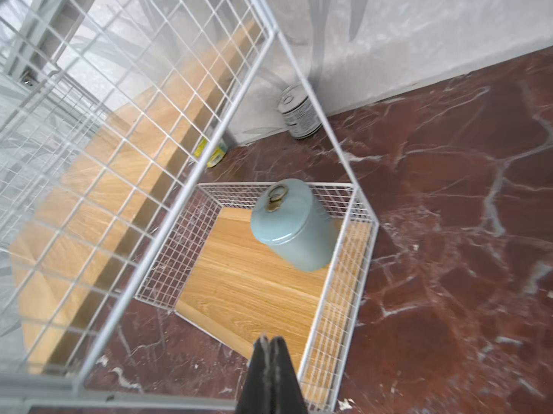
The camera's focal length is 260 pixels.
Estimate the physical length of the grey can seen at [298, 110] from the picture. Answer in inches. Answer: 3.8 in
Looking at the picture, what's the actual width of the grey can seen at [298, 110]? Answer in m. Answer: 0.055 m
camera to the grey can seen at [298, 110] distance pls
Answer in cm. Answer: 43.9 cm
